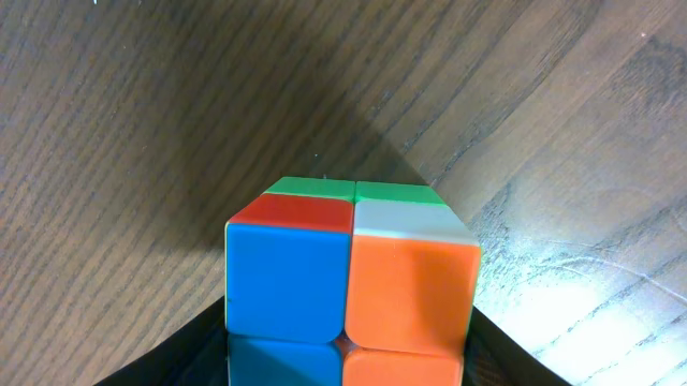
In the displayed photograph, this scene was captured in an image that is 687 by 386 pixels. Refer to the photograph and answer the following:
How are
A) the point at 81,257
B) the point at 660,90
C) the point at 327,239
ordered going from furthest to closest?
the point at 81,257
the point at 660,90
the point at 327,239

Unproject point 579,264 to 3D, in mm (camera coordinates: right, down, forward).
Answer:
(80, 24, 115)

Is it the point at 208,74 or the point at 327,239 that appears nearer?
the point at 327,239

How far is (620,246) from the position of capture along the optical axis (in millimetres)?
113

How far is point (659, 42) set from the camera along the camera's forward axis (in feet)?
0.326

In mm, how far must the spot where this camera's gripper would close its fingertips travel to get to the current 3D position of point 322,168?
47

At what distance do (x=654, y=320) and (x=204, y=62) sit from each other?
17.2 cm

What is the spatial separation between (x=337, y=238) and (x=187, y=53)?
0.084m

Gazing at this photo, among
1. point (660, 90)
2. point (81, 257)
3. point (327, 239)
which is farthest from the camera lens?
point (81, 257)

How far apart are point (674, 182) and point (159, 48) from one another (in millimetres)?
167

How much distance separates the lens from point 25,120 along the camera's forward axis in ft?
0.387

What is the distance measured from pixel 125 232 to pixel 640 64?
175 millimetres

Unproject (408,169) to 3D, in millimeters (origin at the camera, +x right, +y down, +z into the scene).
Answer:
(22, -7, 113)

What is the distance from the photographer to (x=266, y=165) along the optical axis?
116 millimetres

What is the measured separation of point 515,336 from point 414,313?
0.079 metres

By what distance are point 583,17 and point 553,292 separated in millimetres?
87

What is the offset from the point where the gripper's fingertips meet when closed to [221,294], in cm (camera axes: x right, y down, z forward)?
(-4.3, 0.3, 3.2)

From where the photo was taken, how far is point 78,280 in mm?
130

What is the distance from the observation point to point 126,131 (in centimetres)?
11.6

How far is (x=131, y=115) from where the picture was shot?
115mm

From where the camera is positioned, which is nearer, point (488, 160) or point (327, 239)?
point (327, 239)

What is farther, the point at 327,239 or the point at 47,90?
the point at 47,90

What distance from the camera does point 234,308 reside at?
0.226 ft

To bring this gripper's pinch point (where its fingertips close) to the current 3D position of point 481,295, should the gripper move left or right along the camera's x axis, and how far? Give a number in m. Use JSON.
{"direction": "right", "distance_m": 0.049}

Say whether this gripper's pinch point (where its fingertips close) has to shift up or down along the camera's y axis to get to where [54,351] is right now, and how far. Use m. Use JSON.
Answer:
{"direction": "down", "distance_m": 0.029}

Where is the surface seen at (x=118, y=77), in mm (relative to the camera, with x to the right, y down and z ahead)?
(-72, -37, 113)

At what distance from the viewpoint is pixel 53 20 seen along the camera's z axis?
110 millimetres
